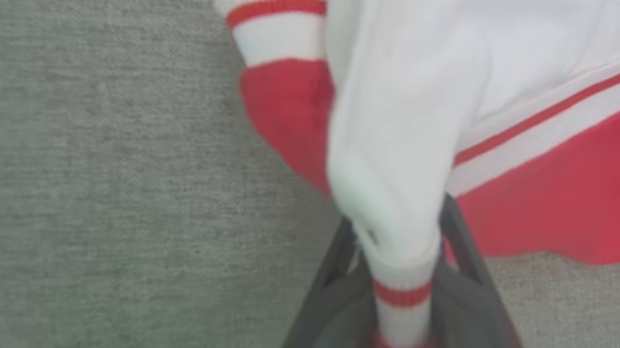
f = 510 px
camera-to-spot at <182, 18> distance: 6 in
depth reading for the spot at <525, 217>: 6 in
the spot at <294, 287> z distance from camera: 6 in
viewer distance to the spot at <109, 312>: 5 in
the spot at <462, 343> vs the spot at <268, 207> closest: the spot at <462, 343>
depth at the spot at <197, 27>: 6 in
